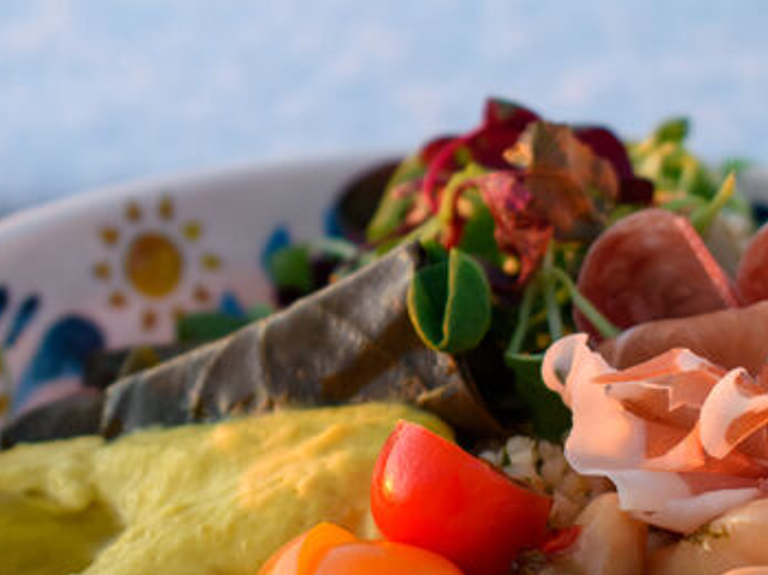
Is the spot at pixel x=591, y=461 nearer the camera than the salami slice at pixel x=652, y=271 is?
yep
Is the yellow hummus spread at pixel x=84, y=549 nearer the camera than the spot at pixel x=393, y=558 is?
nope
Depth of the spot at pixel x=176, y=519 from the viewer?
Roughly 31 cm from the viewpoint.
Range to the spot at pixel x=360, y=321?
The camera is 34 cm from the spot at pixel x=360, y=321.
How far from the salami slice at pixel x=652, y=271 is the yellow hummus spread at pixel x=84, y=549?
Looks like 9 cm.
